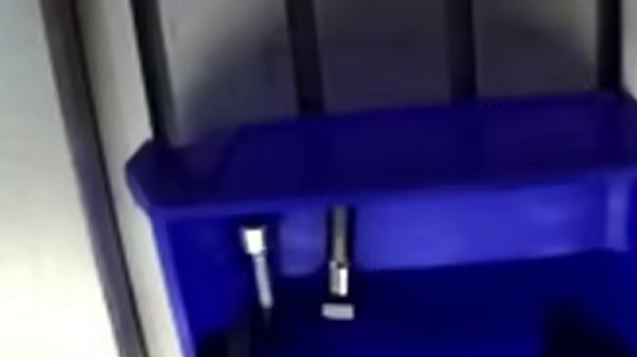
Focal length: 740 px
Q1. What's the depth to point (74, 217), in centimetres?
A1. About 24.6cm from the camera.

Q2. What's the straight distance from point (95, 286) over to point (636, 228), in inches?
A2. That's roughly 7.5in.

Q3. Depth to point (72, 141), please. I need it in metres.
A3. Approximately 0.237m.

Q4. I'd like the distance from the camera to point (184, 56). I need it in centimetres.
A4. The depth is 23.7cm.

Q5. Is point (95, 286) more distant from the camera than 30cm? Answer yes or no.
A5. no

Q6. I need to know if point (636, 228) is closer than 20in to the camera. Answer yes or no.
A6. yes

